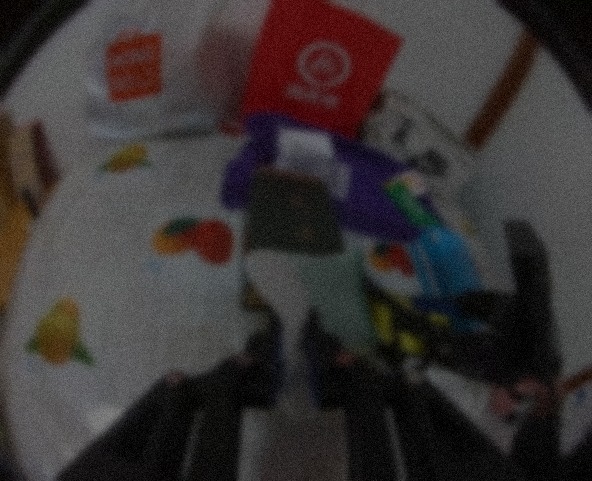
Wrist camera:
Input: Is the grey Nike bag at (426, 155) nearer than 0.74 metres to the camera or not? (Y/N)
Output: Y.
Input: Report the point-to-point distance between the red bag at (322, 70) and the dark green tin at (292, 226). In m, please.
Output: Approximately 0.304 metres.
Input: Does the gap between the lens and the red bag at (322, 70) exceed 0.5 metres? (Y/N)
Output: N.
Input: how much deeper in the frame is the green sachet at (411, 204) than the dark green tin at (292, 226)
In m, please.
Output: Approximately 0.189 metres.
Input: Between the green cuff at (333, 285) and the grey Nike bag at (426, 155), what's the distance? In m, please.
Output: Approximately 0.442 metres.
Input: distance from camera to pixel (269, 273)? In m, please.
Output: Approximately 0.124 metres.
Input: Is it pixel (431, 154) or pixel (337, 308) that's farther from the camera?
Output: Pixel (431, 154).
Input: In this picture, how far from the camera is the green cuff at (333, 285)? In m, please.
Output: Approximately 0.146 metres.
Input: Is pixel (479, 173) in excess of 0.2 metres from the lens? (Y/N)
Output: Y.
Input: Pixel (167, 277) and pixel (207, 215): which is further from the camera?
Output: Pixel (207, 215).
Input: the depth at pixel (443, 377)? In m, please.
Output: Approximately 0.204 metres.
